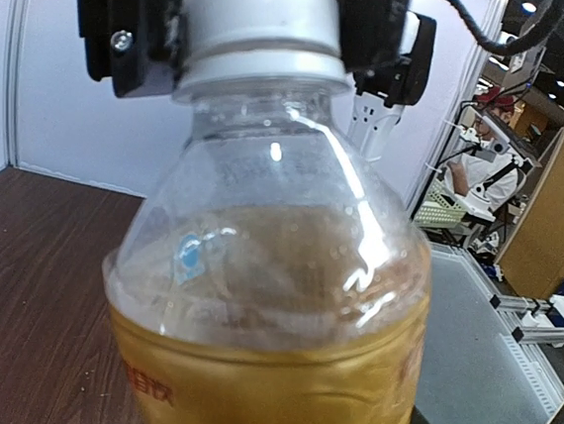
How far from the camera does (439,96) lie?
65.7 cm

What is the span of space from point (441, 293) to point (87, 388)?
0.69m

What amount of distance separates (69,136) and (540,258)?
3.01 m

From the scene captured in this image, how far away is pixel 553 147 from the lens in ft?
7.76

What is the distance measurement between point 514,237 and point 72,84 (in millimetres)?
3230

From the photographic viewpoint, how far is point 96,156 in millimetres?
682

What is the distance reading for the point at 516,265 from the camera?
2.40 meters

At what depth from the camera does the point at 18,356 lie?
289mm

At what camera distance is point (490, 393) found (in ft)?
1.42

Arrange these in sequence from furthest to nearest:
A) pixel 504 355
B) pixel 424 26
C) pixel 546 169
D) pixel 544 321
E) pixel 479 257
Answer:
pixel 479 257 → pixel 546 169 → pixel 544 321 → pixel 504 355 → pixel 424 26

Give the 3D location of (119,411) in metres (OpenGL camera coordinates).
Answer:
(-0.179, -0.216, -0.289)

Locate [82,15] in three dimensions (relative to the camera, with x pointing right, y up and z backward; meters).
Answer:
(-0.072, 0.071, -0.091)

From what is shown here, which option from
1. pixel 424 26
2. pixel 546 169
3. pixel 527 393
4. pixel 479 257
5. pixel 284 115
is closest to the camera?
pixel 284 115

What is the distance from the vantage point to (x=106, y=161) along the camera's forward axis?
691 millimetres

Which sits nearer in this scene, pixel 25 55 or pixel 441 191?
pixel 25 55

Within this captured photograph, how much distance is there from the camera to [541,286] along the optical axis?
2.02m

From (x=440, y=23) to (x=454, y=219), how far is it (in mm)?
663

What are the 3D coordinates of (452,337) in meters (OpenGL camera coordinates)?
(0.324, -0.238, -0.547)

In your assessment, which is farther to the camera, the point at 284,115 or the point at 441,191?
the point at 441,191

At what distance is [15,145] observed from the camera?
638 millimetres

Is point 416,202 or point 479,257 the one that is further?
point 479,257

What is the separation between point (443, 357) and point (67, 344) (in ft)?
1.90

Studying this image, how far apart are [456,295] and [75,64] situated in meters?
1.00
